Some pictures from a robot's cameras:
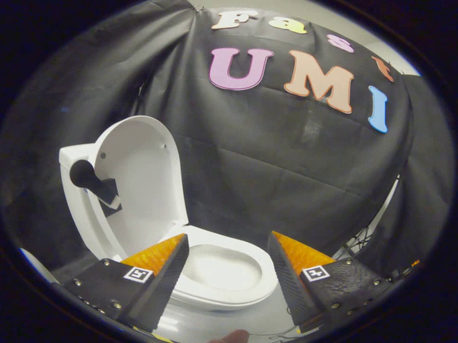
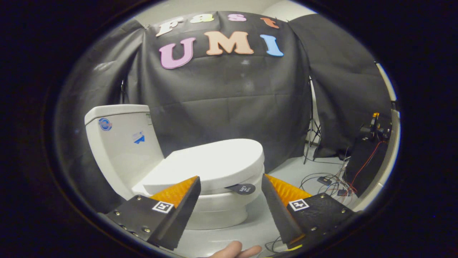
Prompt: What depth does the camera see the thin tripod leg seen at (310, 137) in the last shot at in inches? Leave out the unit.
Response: 38.0

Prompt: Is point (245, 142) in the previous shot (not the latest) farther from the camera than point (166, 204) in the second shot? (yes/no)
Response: Yes.

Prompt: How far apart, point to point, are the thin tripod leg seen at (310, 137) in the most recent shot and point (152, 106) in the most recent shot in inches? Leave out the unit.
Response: 54.7

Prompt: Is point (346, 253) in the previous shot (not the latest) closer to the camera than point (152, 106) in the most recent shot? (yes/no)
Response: No.

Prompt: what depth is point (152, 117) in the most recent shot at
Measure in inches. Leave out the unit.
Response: 27.7

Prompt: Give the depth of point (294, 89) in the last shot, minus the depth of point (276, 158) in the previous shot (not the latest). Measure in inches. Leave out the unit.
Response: 4.0

